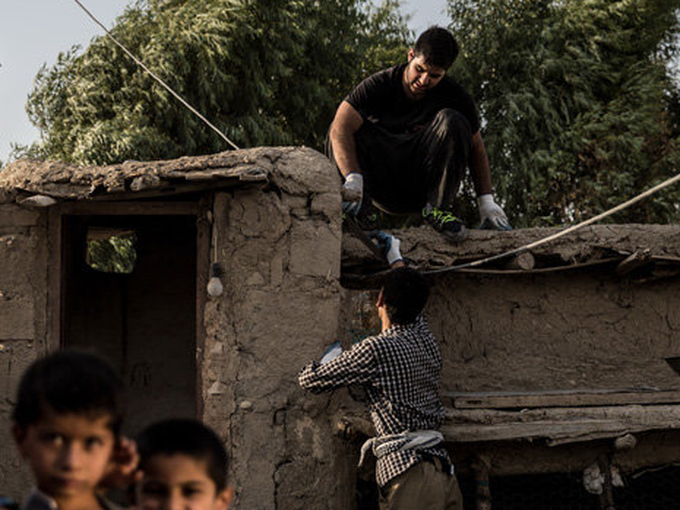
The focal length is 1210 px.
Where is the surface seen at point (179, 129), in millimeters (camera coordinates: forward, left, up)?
(17003, 2258, 1765)

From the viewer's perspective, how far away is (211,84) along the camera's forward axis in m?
17.4

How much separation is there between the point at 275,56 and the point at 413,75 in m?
11.4

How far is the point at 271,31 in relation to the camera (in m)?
18.3

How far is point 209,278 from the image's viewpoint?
622 cm

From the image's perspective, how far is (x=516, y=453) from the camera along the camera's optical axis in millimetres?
6520

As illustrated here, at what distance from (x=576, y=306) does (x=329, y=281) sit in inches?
66.5

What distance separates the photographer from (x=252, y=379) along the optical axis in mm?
6062

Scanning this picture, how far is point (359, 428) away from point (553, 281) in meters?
1.71

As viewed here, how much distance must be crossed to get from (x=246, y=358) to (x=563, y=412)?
170 centimetres

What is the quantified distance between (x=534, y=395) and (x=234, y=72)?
474 inches

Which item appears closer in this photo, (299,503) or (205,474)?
(205,474)

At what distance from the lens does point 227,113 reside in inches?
698

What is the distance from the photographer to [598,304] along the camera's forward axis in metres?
7.17

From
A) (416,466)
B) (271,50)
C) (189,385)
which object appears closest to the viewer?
(416,466)

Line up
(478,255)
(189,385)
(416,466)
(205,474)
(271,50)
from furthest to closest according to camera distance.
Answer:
1. (271,50)
2. (189,385)
3. (478,255)
4. (416,466)
5. (205,474)

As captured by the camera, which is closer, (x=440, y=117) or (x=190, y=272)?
(x=440, y=117)

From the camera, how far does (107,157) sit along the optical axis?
640 inches

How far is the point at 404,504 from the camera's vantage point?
5.77 metres

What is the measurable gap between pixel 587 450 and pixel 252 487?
72.9 inches

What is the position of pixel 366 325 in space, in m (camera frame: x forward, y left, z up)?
(6.77, -0.14, -0.39)

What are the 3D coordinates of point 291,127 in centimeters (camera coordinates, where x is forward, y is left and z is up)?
(1854, 74, 192)

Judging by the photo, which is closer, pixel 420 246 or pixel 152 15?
pixel 420 246
